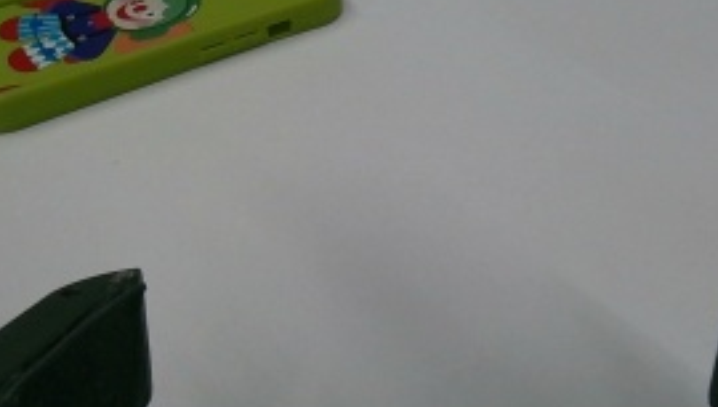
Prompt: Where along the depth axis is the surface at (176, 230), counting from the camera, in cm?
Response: ~17.7 centimeters

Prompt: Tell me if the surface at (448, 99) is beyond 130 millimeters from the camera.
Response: yep

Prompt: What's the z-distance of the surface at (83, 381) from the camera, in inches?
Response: ~2.7 inches

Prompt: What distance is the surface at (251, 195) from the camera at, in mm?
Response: ~185 millimeters

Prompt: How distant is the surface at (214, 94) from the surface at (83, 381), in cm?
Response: ~16.5 centimeters

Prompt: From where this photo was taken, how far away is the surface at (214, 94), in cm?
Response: ~22.1 centimeters

